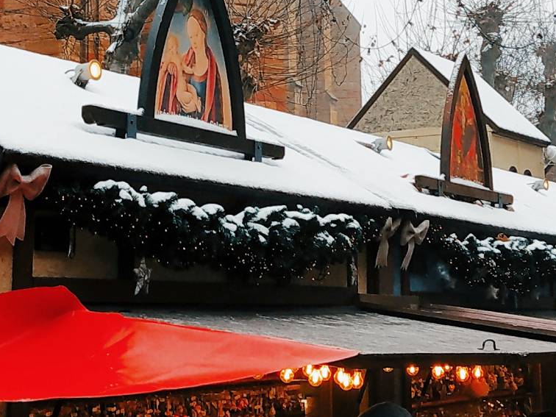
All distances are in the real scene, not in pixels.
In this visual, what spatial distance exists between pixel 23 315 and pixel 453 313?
12.0 feet

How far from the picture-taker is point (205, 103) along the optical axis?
6242mm

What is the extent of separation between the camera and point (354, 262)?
6592 millimetres

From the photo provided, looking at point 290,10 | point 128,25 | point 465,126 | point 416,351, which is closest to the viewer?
point 416,351

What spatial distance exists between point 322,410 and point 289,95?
63.3 ft

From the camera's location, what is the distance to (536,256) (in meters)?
7.97

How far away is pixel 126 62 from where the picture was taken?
1318cm

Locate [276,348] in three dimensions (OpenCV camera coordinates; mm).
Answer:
(-4, 592, 3323)

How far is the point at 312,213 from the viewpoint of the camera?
546cm

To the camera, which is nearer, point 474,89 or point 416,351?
point 416,351

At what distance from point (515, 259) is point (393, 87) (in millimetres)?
9974

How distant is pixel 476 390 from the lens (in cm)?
909

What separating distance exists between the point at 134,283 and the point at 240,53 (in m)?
9.45

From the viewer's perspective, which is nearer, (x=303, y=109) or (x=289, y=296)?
(x=289, y=296)

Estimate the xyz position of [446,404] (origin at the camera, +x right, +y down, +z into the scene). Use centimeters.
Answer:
(185, 216, 857)

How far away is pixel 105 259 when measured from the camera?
4771mm

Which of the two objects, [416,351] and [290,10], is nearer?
[416,351]

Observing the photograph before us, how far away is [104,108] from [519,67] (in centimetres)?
2291

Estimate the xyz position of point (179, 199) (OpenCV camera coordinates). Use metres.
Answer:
(-0.57, -0.05, 4.66)

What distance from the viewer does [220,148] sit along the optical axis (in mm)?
6194

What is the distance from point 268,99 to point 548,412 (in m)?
16.9

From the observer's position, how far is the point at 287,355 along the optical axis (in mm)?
3256

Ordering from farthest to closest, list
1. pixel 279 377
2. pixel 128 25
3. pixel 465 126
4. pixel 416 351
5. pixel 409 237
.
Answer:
pixel 128 25 > pixel 465 126 > pixel 409 237 > pixel 279 377 > pixel 416 351
